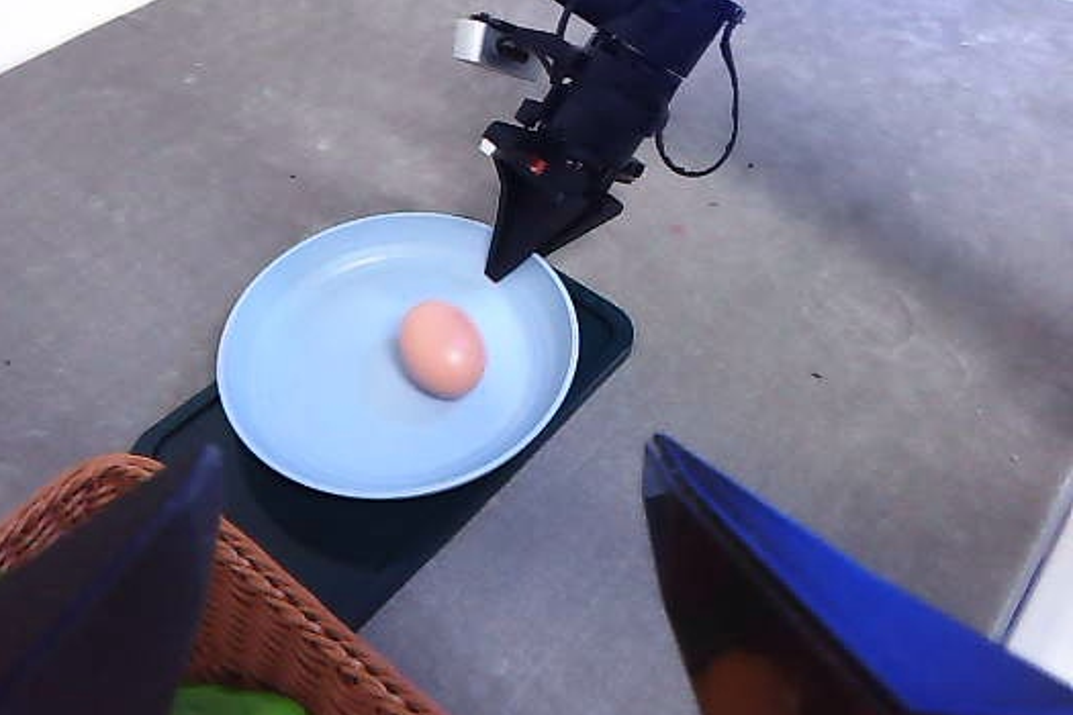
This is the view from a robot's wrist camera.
Q1. With the camera turning leftward, would whatever is at the centre of the current view leave the shot earlier or later than the brown wicker basket at (266,638)?
a: earlier
b: later
A1. a

Q2. At the same distance, could all of the tan egg at (444,354) be captured in a frame sized to just contain the plate at (317,393)?
a: no
b: yes
A2. b

Q3. Suppose the length of the tan egg at (444,354) minus the length of the plate at (317,393) came out above zero. Must something have gone wrong?
a: no
b: yes
A3. b

Q4. Should the camera pan right to bring the brown wicker basket at (266,638) to the centre of the shot?
a: no
b: yes
A4. a

